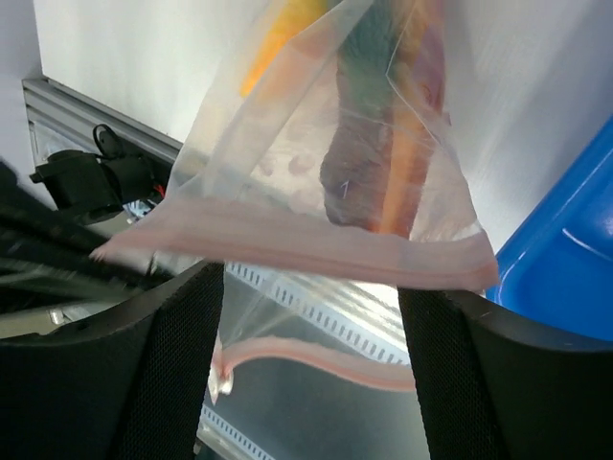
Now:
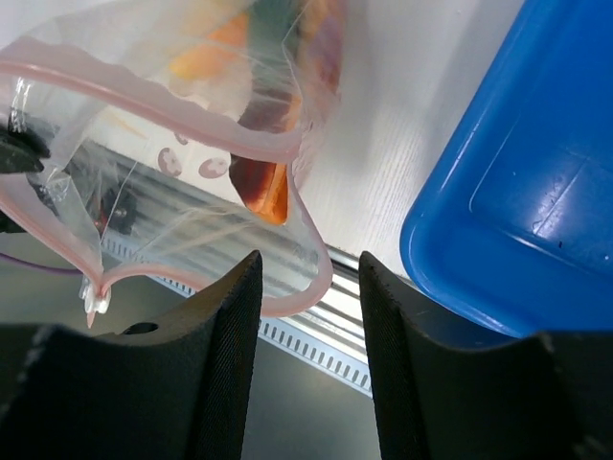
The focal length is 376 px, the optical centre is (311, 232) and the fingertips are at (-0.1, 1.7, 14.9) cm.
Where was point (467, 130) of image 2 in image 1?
[591, 164]
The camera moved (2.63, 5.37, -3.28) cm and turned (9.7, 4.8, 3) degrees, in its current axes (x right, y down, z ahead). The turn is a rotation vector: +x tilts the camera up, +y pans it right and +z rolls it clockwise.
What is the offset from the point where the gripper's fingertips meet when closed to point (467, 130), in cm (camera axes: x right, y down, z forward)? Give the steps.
Match in image 1: (591, 164)
Lens distortion: small
Without the rotation = (591, 164) rotated by (-9.7, -4.8, -3) degrees = (538, 218)
Parallax in y = 218 - 130 = 88 px
Pixels from centre = 218 - 232 = -14 px
Depth = (focal length * move down - pixels from centre * move ahead) / parallax = (376 * 5.37 - (-14) * (-3.28)) / 88 = (2019.12 - 45.92) / 88 = 1973.2 / 88 = 22.4 cm
Right of the camera = (x - centre x) * depth / focal length = (467 - 311) * 22.4 / 376 = 9.3 cm
Down from the camera = (y - centre y) * depth / focal length = (130 - 232) * 22.4 / 376 = -6.1 cm
Offset = (right, down, depth) - fingertips = (9.3, -6.1, 22.4) - (-0.1, 1.7, 14.9) = (9.4, -7.8, 7.5) cm
Would closing now pinch that exact spot? no
